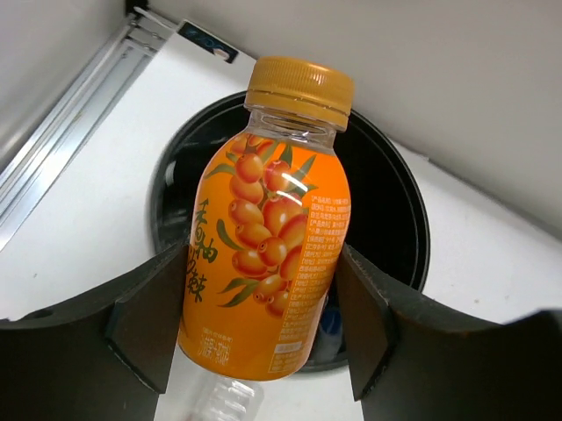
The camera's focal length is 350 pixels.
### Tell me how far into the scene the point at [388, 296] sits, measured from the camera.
0.088 m

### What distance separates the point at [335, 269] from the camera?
0.143 m

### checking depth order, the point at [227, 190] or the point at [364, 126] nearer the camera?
The point at [227, 190]

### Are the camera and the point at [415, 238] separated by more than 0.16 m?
Yes

